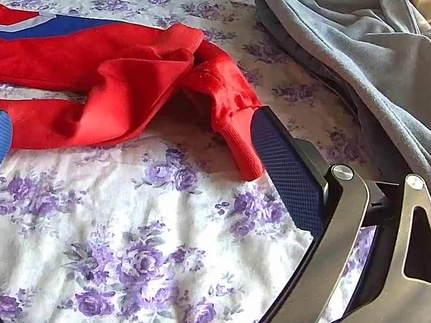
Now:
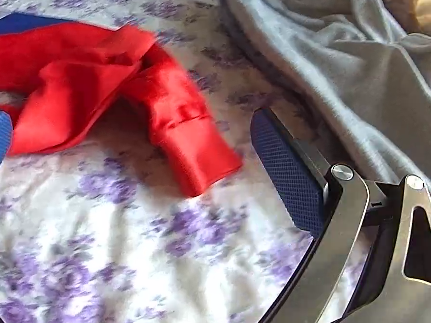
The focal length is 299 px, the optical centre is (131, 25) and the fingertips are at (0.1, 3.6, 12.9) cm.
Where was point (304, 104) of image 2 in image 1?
[343, 92]
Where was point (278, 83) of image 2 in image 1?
[317, 75]
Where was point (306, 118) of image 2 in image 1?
[346, 105]
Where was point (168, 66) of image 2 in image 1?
[222, 59]
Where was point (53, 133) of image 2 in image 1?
[114, 126]
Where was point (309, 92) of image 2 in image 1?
[348, 80]
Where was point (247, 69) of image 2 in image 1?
[287, 63]
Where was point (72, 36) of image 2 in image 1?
[119, 37]
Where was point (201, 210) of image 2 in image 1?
[258, 192]
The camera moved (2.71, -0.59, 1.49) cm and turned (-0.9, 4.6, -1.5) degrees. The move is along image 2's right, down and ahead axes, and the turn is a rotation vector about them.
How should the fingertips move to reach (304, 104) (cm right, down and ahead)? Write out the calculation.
Match in image 1: (343, 92)
Lens distortion: too large to triangulate
Estimated depth ≈ 27.1 cm
Right of the camera ≈ 18.4 cm
Down from the camera ≈ 8.3 cm
From the fingertips = (right, down, depth) - fingertips = (18.4, 8.3, 27.1) - (0.1, 3.6, 12.9) = (18.3, 4.7, 14.2) cm
Would the fingertips close on that exact spot? no
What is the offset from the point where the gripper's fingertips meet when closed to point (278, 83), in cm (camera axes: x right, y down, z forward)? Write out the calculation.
Match in image 1: (317, 75)
Lens distortion: too large to triangulate
Estimated depth ≈ 30.3 cm
Right of the camera ≈ 16.6 cm
Down from the camera ≈ 6.5 cm
From the fingertips = (right, down, depth) - fingertips = (16.6, 6.5, 30.3) - (0.1, 3.6, 12.9) = (16.5, 2.9, 17.4) cm
Would the fingertips close on that exact spot? no
